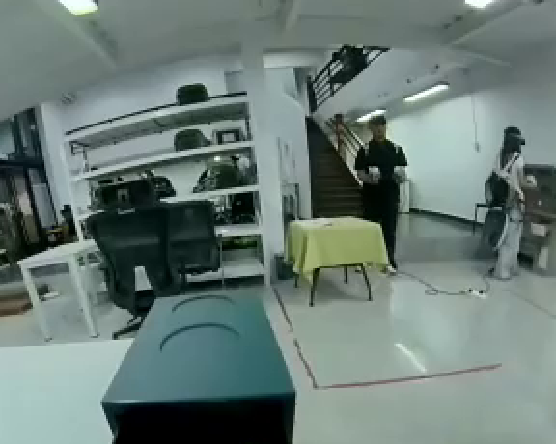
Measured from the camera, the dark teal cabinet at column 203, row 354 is 24 centimeters away.
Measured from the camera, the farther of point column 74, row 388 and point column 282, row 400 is point column 74, row 388.
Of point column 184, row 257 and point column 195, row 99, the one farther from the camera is point column 195, row 99.
